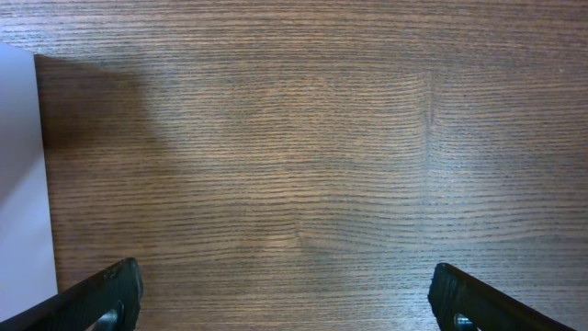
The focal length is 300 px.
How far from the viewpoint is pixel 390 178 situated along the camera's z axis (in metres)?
0.17

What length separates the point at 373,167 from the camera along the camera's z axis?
171mm

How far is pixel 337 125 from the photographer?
0.554 feet

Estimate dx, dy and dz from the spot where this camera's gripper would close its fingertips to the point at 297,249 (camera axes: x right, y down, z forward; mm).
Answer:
(4, 14, 78)

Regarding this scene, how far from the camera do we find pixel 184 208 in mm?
168

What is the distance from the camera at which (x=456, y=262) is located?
0.18 meters

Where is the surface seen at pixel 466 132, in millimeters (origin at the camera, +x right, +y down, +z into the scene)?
(102, -18, 172)

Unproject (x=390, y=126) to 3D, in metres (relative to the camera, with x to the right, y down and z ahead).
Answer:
(0.057, -0.022, 0.170)

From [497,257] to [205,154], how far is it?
18.4cm

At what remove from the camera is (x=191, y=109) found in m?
0.17

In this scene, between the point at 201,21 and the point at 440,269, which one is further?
the point at 201,21

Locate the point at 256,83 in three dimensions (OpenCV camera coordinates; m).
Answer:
(-0.019, -0.045, 0.165)

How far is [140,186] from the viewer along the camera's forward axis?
0.546 ft

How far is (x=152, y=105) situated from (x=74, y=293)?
0.384 feet

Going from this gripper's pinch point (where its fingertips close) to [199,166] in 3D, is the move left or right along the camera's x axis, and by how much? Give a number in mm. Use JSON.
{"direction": "left", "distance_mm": 51}

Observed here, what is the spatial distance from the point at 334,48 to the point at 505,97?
104mm

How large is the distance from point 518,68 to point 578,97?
0.132 feet

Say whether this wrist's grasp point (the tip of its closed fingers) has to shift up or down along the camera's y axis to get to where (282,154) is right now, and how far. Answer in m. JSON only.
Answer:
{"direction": "up", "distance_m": 0.041}

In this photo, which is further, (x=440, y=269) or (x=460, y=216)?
(x=460, y=216)

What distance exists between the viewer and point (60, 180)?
16.4cm

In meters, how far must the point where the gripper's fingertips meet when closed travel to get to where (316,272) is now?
0.09

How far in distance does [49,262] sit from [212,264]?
9.0 centimetres

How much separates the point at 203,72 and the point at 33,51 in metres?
0.09

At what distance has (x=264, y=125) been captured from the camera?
0.17 meters
